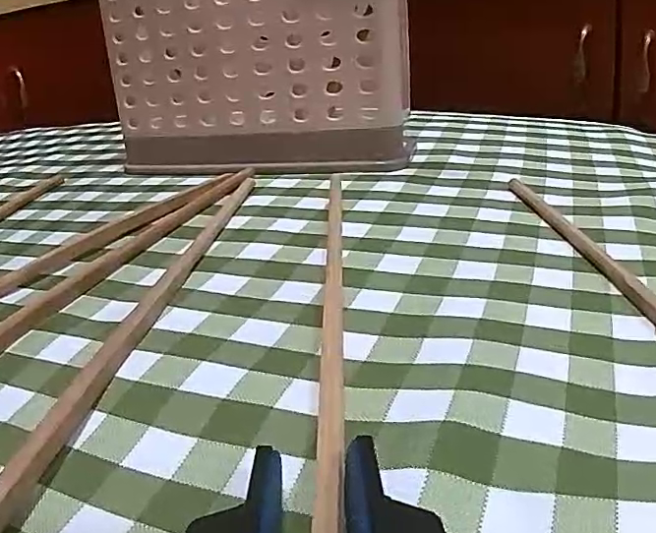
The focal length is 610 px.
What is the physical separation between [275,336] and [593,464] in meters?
0.101

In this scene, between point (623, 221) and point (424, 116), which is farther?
point (424, 116)

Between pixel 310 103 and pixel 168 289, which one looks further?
pixel 310 103

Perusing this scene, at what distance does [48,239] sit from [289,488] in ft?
0.706

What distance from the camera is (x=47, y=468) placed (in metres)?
0.135

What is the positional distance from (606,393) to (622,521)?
4.6cm

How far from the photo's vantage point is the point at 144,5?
32.2 cm

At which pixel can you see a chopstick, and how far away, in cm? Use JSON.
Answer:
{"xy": [328, 379], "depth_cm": 15.8}

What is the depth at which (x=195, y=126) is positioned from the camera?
34.9cm

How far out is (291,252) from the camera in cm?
24.3

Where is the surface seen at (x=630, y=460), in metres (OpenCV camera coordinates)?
(0.071, 0.044, 0.123)

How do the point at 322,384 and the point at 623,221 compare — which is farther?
the point at 623,221

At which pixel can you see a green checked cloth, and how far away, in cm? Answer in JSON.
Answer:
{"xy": [650, 360], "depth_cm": 15.9}

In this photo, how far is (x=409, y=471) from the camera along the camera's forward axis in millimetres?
127

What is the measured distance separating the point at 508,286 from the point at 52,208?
260 mm

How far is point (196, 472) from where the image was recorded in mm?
134

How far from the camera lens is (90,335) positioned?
0.191 meters

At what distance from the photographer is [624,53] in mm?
565

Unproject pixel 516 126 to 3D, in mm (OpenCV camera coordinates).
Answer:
(138, -104, 422)
